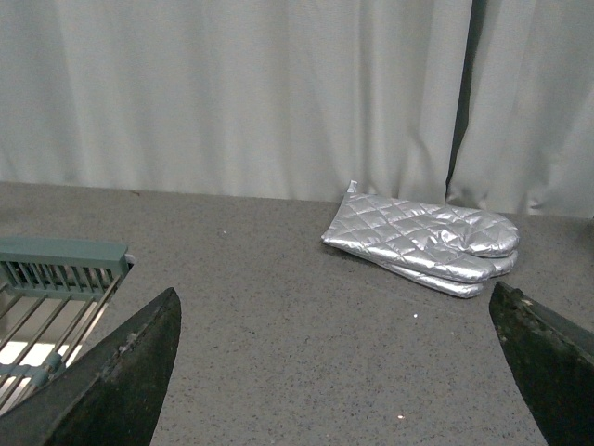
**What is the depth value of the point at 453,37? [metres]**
0.492 metres

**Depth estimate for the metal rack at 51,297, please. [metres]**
0.518 metres

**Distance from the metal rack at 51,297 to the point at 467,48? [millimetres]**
685 millimetres

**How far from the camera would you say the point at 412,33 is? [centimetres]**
51.3 centimetres

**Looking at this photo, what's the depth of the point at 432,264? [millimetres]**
471 millimetres

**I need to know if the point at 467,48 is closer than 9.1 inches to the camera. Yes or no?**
no

